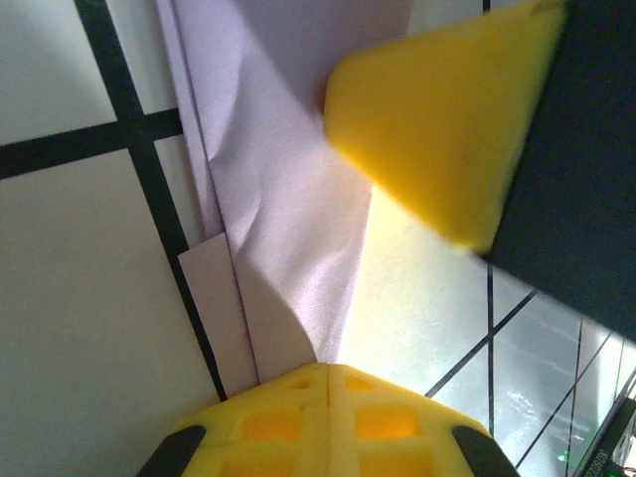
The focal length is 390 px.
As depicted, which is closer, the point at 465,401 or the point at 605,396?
the point at 465,401

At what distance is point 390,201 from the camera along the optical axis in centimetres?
9.8

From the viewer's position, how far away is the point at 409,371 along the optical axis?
0.393 ft

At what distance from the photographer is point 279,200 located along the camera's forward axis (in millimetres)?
77

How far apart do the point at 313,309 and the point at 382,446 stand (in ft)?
0.12

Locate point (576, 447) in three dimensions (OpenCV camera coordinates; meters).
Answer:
(0.188, 0.149, 0.281)

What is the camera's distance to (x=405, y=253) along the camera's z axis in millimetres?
106

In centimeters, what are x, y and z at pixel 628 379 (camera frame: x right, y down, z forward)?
(28.5, 12.6, 35.5)

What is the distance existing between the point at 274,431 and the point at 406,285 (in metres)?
0.05

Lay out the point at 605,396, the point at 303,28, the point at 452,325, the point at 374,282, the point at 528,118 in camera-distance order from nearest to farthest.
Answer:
the point at 528,118 < the point at 303,28 < the point at 374,282 < the point at 452,325 < the point at 605,396

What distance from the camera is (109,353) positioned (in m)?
0.06

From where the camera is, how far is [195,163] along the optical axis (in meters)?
0.07

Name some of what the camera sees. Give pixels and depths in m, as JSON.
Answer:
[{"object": "paper", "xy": [288, 199], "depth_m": 0.079}]

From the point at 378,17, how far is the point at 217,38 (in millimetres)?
38

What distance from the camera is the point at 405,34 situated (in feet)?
0.29

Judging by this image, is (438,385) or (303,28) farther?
(438,385)

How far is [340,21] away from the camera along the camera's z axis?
0.08 meters
